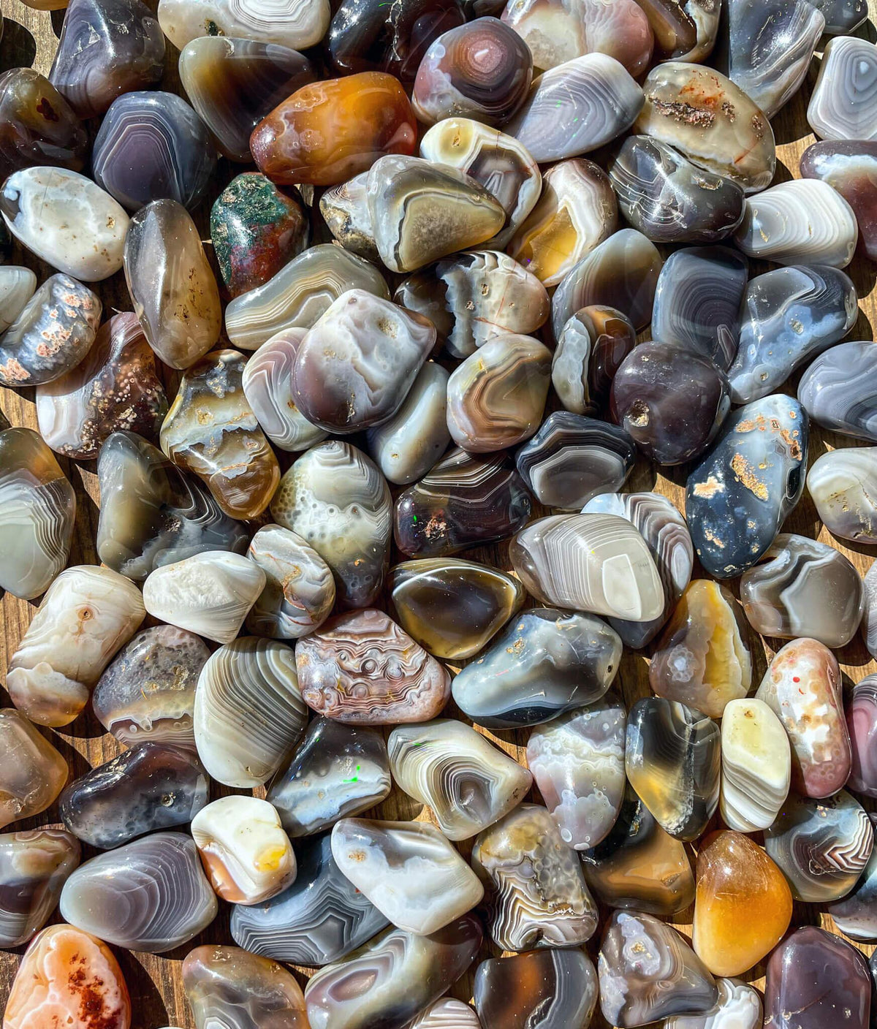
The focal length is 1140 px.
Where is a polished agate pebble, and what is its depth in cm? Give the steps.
Position in the image: (748, 484)
Endpoints: (708, 572), (786, 397)
Size in the image = √((786 − 708)² + (572 − 397)²) = 192 px
Physical size ≈ 3.2 cm
Distance = focal length × physical size ÷ size in the image = 1140 × 3.2 ÷ 192 = 19.0 cm
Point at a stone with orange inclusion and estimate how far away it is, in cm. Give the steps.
Position in the image: (737, 903)
Endpoints: (737, 832), (737, 975)
Size in the image = 975 − 832 = 143 px
Physical size ≈ 2.3 cm
Distance = focal length × physical size ÷ size in the image = 1140 × 2.3 ÷ 143 = 18.3 cm
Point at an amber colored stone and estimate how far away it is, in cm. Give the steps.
Position in the image: (335, 128)
Endpoints: (254, 156), (408, 104)
Size in the image = √((408 − 254)² + (156 − 104)²) = 163 px
Physical size ≈ 2.7 cm
Distance = focal length × physical size ÷ size in the image = 1140 × 2.7 ÷ 163 = 18.9 cm
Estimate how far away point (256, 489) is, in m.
0.187
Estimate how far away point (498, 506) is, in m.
0.191
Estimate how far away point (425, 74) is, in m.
0.191
